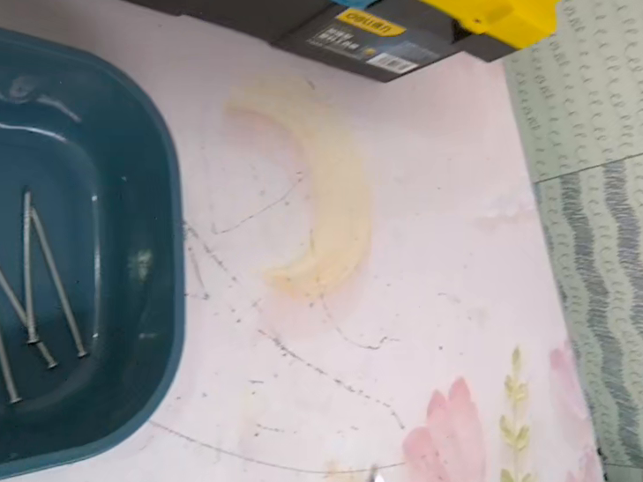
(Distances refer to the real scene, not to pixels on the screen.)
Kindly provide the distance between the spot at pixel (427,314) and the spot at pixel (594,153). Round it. Somewhere around 0.33 m.
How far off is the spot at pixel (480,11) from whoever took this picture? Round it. Maybe 0.36 m.
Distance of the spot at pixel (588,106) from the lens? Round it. About 0.68 m.
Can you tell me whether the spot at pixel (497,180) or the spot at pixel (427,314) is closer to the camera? The spot at pixel (427,314), it seems.
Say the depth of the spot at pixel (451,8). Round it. 0.35 m or so.
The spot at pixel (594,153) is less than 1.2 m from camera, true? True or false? True
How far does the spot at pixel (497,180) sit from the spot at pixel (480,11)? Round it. Just about 0.28 m.
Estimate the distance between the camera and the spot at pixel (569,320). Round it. Its depth is about 0.75 m.
